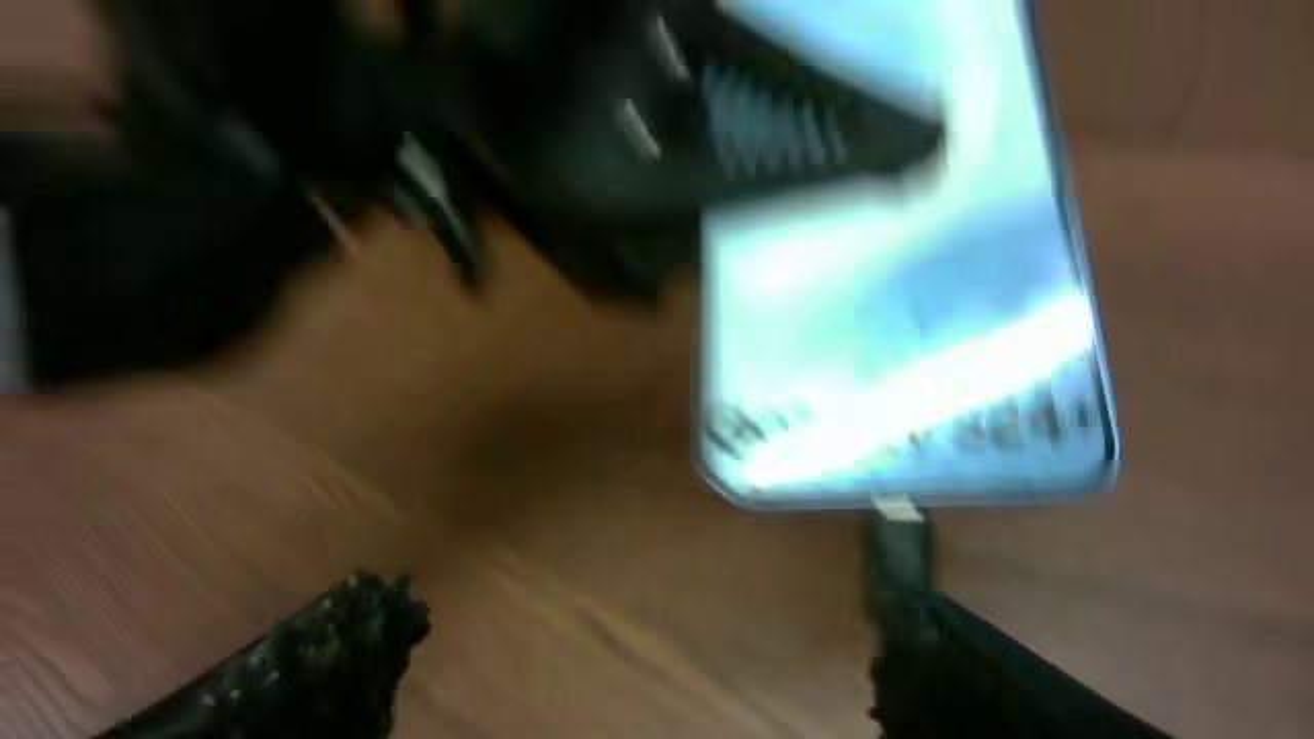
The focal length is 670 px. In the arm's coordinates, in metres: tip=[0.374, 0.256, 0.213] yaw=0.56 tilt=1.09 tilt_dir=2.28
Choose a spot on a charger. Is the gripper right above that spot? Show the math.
Charger: pixel (900, 545)
Going straight down, the gripper lands: below the image
Offset right in the image ~ 0.039 m
Offset up in the image ~ 0.021 m
Image right, in the arm's axes = (cos(yaw), sin(yaw)) = (cos(0.56), sin(0.56)) = (0.847, 0.531)
Image up, in the arm's axes = (-sin(yaw), cos(yaw)) = (-0.531, 0.847)
Move = offset right * image right + offset up * image up = 0.039 * (0.847, 0.531) + 0.021 * (-0.531, 0.847) = (0.022, 0.038) m
Goal = tip + move = (0.374, 0.256) + (0.022, 0.038) = (0.396, 0.294) m
Distance to move = sqrt(0.022**2 + 0.038**2) = 0.044 m
Lined up (within 0.02 m)? 0.044 >= 0.02, so no
